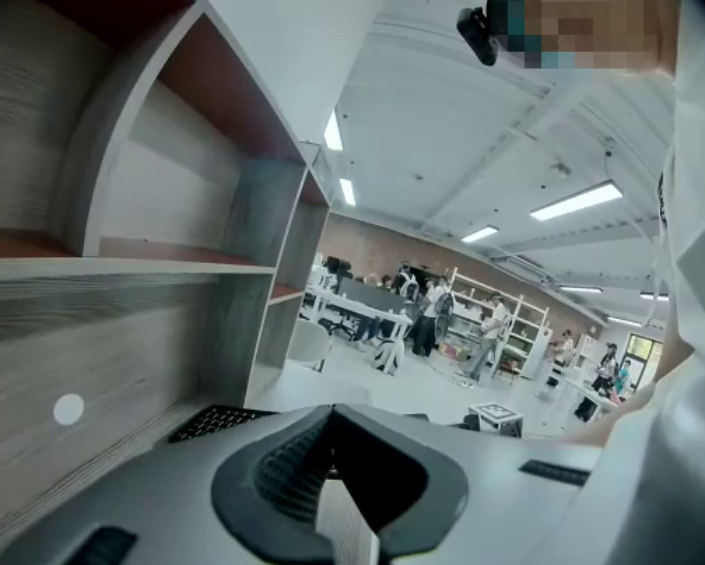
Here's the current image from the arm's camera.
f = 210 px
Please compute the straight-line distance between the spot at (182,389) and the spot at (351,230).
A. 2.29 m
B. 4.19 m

B.

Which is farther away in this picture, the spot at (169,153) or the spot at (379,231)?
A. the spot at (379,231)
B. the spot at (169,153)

A.

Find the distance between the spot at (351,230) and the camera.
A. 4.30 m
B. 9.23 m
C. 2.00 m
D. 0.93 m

A.

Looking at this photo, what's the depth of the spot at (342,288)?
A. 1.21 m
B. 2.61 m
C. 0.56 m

B.

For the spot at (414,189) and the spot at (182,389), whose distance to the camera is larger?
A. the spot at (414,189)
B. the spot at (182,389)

A.

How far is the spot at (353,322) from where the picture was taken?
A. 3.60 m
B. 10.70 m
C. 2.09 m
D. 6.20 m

A.

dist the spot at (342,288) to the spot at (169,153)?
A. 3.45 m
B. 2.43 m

B.

